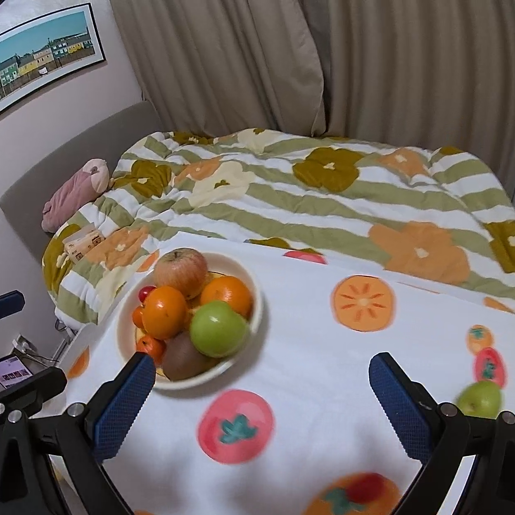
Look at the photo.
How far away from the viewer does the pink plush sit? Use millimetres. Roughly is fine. 826 millimeters
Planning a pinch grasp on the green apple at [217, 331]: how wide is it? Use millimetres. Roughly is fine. 54 millimeters
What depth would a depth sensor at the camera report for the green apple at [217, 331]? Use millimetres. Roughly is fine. 224 millimeters
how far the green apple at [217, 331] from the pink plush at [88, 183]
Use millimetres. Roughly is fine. 1017 millimeters
